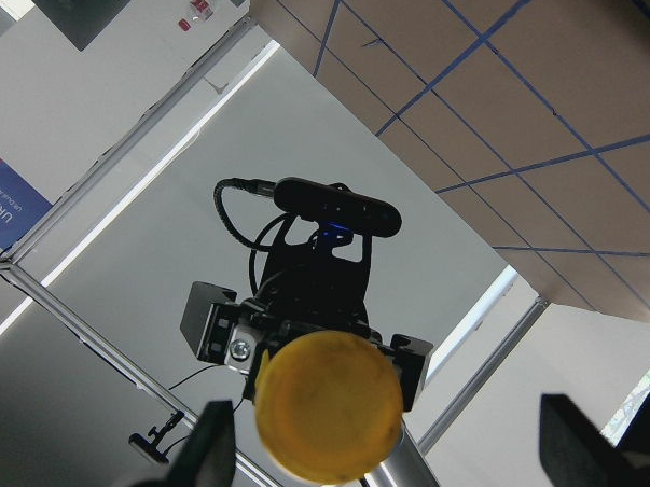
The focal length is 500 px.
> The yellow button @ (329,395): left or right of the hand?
Easy: left.
